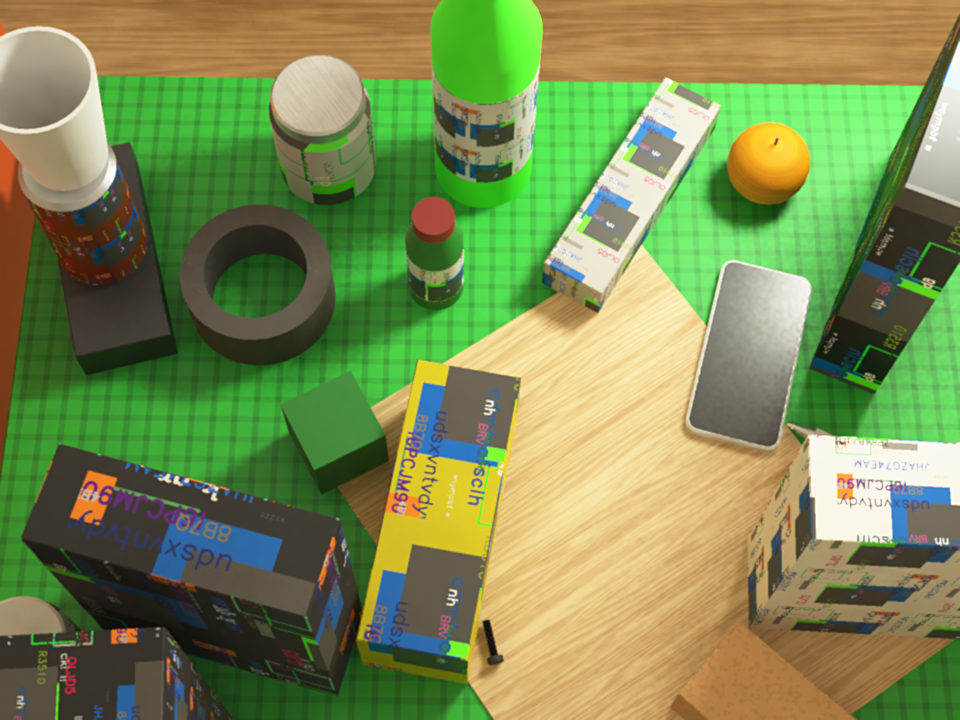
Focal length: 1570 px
Estimate the distance from the camera to the cube at (335, 432).
1: 346.2 cm
2: 194.4 cm
3: 616.4 cm
4: 109.2 cm

4: 109.2 cm

Which has more distance from the camera: the spot at pixel (219, 644) or the spot at pixel (325, 46)?
1: the spot at pixel (325, 46)
2: the spot at pixel (219, 644)

1: the spot at pixel (325, 46)

Please determine whether the spot at pixel (7, 25) is closer to the camera than the bottle at (434, 255).
1: No
2: Yes

1: No

I need to know which of the spot at pixel (406, 197) and the box at (440, 522) is farther from the camera.
1: the spot at pixel (406, 197)
2: the box at (440, 522)

1: the spot at pixel (406, 197)

I want to know how far the spot at pixel (406, 197) is from the bottle at (434, 255).
1: 13.0 cm
2: 7.9 cm

1: 13.0 cm

